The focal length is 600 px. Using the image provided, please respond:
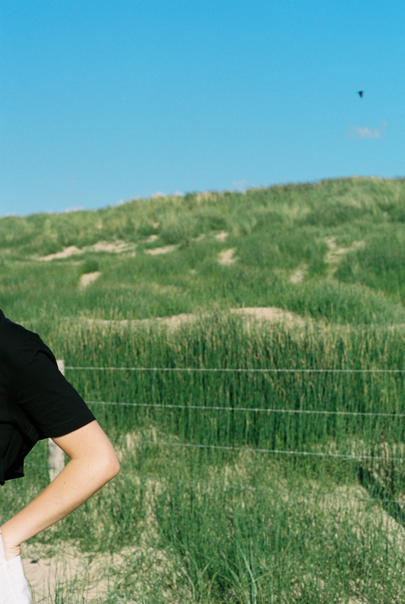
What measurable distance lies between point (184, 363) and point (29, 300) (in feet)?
24.9

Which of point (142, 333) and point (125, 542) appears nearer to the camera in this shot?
point (125, 542)

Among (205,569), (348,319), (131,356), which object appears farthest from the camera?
(348,319)

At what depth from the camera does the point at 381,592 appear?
2398 mm

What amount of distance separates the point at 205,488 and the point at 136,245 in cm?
1859

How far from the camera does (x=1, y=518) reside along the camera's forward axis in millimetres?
2803

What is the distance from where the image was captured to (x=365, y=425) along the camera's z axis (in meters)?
4.03

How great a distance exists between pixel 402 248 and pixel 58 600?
12252 mm

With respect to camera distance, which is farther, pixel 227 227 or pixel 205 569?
pixel 227 227

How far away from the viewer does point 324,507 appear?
311cm

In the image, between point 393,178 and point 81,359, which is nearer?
point 81,359

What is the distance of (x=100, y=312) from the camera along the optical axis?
378 inches

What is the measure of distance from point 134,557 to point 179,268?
12.7 metres

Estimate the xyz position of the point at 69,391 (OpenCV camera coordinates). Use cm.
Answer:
(-23, 15, 104)

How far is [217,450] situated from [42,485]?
3.85 feet

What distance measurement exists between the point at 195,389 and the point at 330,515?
6.07 ft

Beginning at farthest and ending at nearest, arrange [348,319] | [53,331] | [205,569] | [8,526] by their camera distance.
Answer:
[348,319] > [53,331] > [205,569] > [8,526]

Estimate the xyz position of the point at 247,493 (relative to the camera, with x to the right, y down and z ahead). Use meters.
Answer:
(0.25, 1.08, 3.40)

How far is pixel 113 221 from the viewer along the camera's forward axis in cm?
2469

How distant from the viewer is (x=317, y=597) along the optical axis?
2328mm

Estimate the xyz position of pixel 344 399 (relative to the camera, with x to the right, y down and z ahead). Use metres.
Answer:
(1.04, 0.71, 4.43)

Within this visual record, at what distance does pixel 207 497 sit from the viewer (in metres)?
3.12

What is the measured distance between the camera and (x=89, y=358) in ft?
17.8
